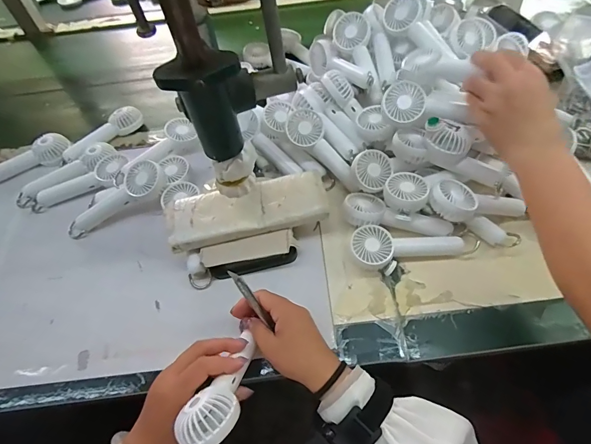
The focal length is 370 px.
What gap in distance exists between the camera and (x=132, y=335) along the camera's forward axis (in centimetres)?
47.1

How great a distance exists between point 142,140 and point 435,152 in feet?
1.61

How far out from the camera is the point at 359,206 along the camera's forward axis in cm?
50.3

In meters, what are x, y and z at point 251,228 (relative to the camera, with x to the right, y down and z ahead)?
(-0.057, 0.009, 0.490)

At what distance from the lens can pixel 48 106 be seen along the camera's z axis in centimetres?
77.8

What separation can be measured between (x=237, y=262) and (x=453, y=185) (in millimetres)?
293

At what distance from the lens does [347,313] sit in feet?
1.51

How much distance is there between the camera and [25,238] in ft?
1.87

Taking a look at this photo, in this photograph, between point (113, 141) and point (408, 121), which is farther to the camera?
point (113, 141)

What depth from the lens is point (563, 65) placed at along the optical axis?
0.57m

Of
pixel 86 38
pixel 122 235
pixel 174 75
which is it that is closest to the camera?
pixel 174 75

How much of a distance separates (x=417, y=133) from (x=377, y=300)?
0.759 ft

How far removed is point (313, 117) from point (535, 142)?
0.956 feet

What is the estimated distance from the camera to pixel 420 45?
552mm

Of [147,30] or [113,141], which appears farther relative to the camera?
[113,141]

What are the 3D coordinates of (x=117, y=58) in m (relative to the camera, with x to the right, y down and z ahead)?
(-0.440, -0.405, 0.956)

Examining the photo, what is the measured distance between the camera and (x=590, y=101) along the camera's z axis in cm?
55.8

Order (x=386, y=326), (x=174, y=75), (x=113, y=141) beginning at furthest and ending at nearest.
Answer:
(x=113, y=141) → (x=386, y=326) → (x=174, y=75)

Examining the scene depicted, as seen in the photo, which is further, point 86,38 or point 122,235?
point 86,38

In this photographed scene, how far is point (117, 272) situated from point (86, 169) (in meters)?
0.20

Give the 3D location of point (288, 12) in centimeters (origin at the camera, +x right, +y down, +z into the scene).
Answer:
(-1.5, -47.8, 86.8)

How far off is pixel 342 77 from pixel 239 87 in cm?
24.4

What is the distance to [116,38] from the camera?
3.097 feet
